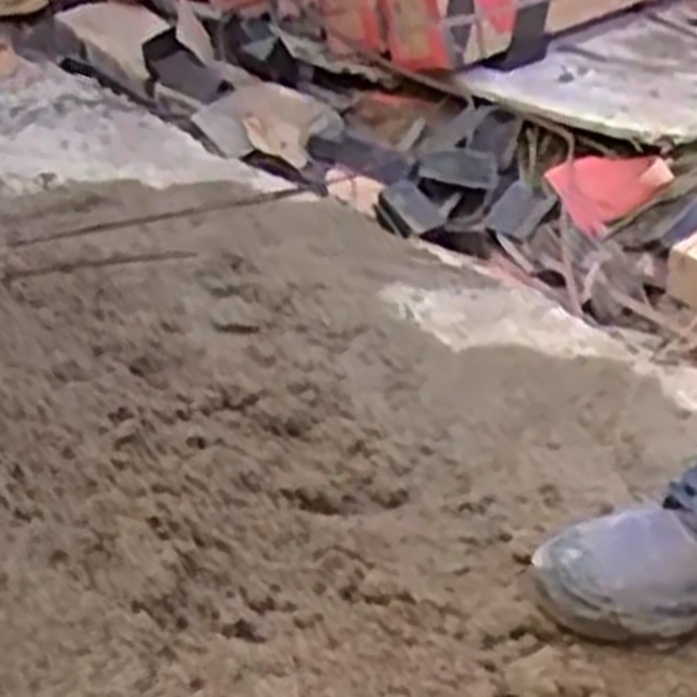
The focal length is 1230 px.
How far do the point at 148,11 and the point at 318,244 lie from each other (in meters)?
0.585

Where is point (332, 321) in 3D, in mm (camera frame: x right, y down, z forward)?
(-15, -24, 1107)

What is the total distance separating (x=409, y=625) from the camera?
2.493 feet

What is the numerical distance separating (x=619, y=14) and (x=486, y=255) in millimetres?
569

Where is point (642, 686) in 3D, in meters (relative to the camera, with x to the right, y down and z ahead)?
(0.189, 0.218, 0.802)

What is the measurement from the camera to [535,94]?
1.497 m

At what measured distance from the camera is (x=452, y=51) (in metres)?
1.474

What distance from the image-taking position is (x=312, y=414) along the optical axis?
0.997 m

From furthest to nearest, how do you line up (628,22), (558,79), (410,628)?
1. (628,22)
2. (558,79)
3. (410,628)

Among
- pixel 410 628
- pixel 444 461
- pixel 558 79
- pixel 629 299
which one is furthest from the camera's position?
pixel 558 79

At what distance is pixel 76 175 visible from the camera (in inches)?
51.37

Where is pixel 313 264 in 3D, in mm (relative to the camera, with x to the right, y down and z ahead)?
(-33, -80, 1171)

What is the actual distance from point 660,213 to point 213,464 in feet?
2.335

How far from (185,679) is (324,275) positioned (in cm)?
58.9

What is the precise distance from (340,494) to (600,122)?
0.703 m

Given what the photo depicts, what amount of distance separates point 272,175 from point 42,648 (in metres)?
0.797

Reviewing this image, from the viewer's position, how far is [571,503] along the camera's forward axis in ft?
3.095

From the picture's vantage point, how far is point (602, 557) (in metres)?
0.829

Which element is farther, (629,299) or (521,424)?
(629,299)

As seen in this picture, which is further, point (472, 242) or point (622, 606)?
point (472, 242)

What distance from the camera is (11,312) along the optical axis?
0.980 meters

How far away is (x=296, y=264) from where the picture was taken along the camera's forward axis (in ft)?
3.827

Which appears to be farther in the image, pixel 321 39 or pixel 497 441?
pixel 321 39
